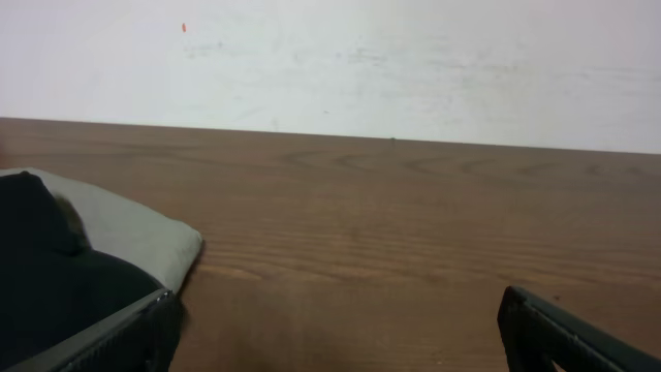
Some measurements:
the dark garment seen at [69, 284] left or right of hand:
left
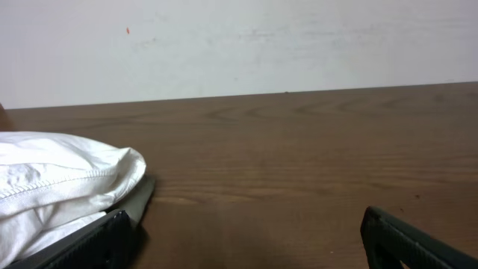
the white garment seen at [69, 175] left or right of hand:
left
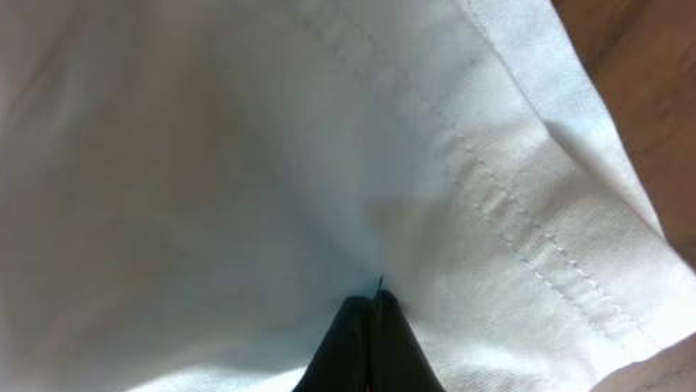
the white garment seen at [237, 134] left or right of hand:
left
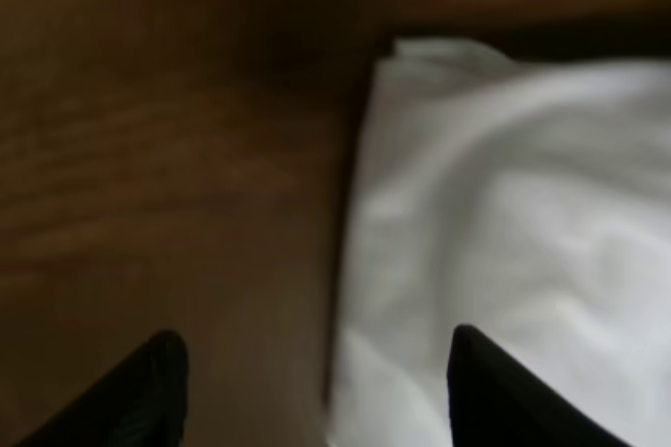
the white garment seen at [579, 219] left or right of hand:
right
